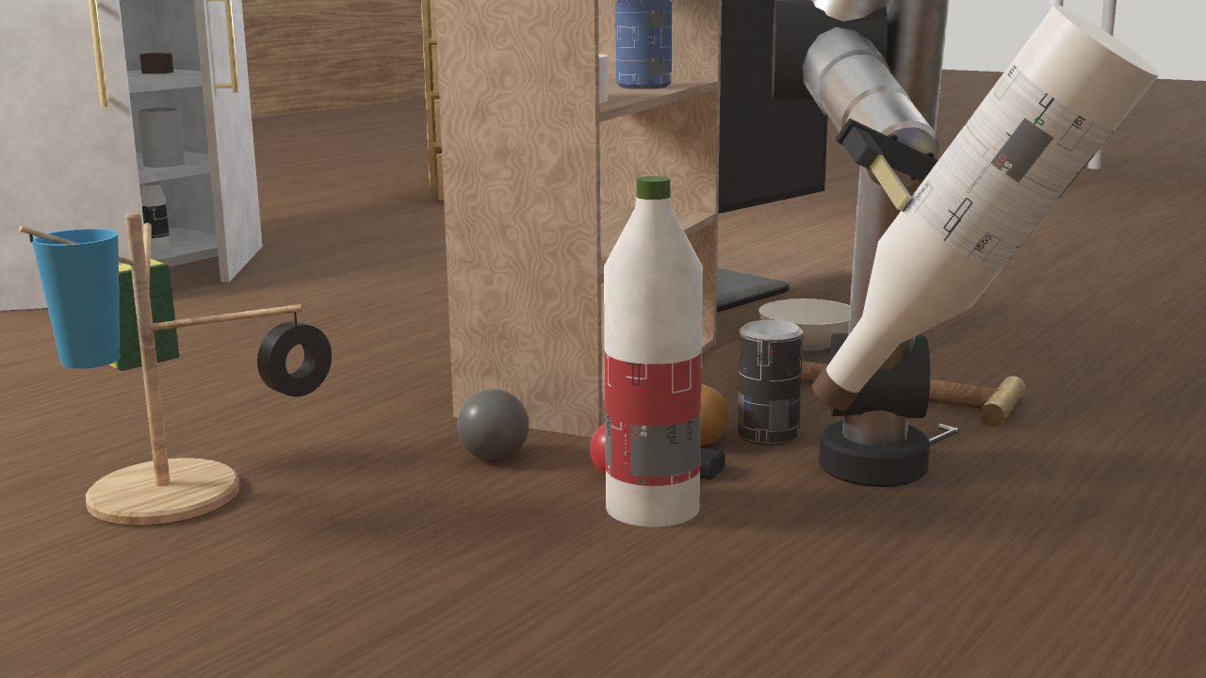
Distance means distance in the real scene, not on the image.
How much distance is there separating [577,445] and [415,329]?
0.516 m

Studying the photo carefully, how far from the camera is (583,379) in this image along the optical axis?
1392 millimetres

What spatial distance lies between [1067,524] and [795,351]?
0.320m

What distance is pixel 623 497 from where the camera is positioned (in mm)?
1187

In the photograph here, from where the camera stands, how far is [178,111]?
2.209 metres

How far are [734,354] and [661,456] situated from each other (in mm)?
549

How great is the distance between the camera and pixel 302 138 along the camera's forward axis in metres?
3.779

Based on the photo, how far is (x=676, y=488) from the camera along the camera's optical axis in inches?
46.41

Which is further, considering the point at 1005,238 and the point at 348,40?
the point at 348,40

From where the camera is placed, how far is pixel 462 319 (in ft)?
4.705

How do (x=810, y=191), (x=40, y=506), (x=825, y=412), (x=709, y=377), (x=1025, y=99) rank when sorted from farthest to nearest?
1. (x=810, y=191)
2. (x=709, y=377)
3. (x=825, y=412)
4. (x=40, y=506)
5. (x=1025, y=99)

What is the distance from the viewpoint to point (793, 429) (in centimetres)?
137.9

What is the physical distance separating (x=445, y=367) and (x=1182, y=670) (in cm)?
96.4

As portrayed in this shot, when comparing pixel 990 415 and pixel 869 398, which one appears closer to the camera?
pixel 869 398

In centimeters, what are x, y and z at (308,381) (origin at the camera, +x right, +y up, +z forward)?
(-26.9, -3.9, 119.0)

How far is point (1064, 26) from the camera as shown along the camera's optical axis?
77.7 cm

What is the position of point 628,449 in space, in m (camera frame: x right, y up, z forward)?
(0.023, -0.099, 1.170)

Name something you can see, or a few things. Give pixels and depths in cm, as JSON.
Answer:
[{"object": "can", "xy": [770, 382], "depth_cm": 135.4}, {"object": "bowl", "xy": [810, 314], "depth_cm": 177.5}]
